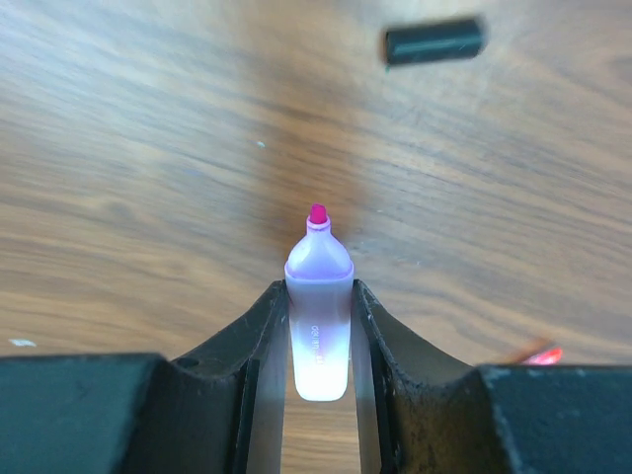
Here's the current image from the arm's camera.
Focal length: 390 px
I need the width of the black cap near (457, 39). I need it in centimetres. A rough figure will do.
1
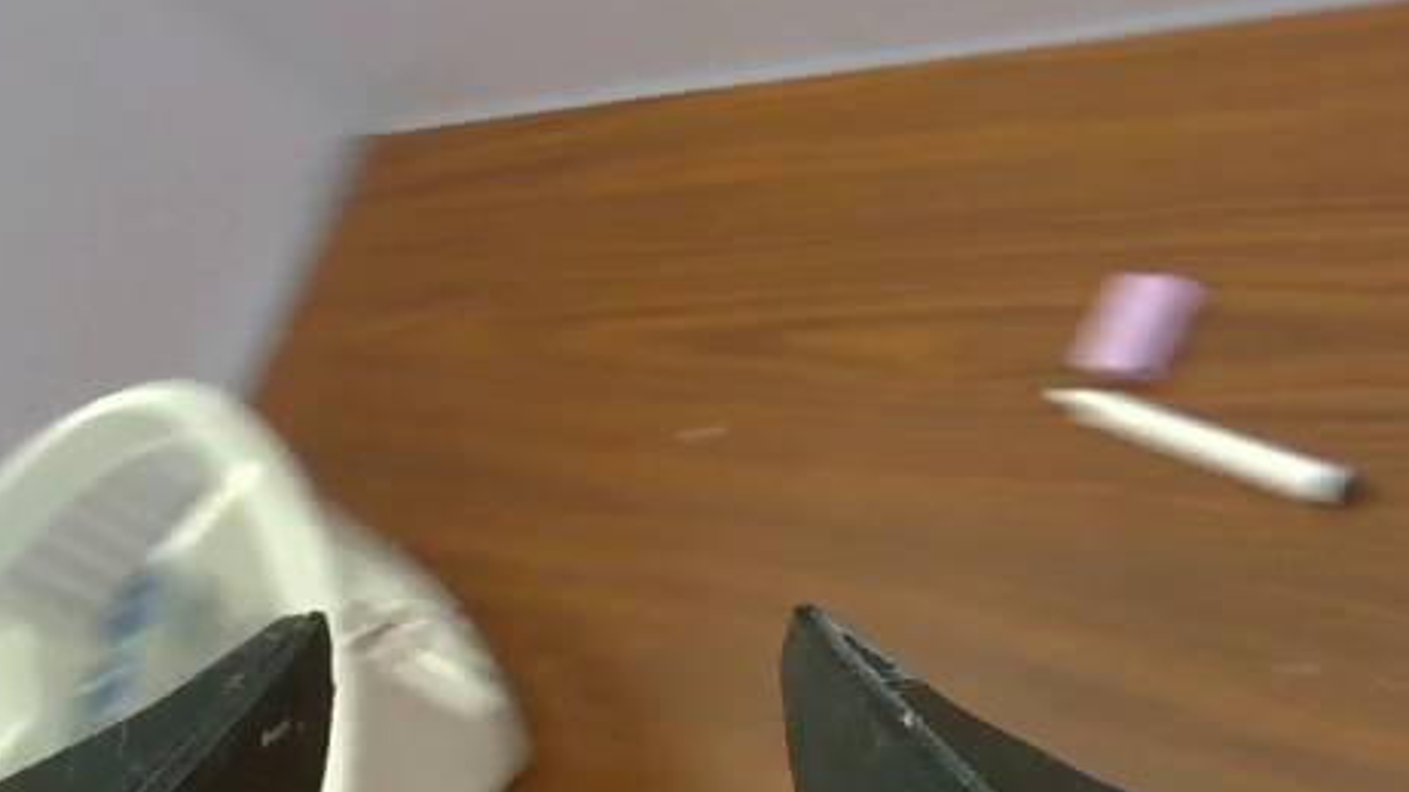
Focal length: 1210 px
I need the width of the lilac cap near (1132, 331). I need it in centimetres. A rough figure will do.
3
